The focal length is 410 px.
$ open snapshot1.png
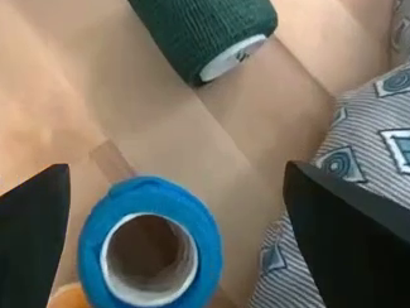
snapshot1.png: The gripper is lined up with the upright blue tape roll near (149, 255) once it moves 1.1 cm to the left and 6.1 cm down.
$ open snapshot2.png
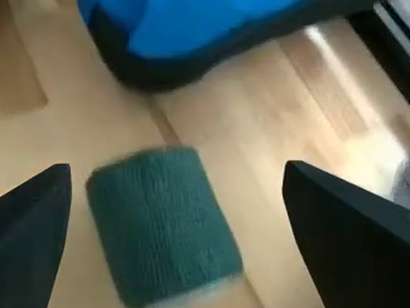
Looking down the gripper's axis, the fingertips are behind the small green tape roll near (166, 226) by 2.3 cm.
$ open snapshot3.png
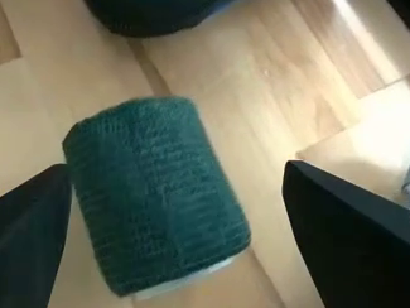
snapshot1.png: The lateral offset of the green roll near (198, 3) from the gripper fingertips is 0.8 cm to the right.
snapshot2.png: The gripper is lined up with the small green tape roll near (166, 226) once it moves 0.5 cm to the left and 2.8 cm down.
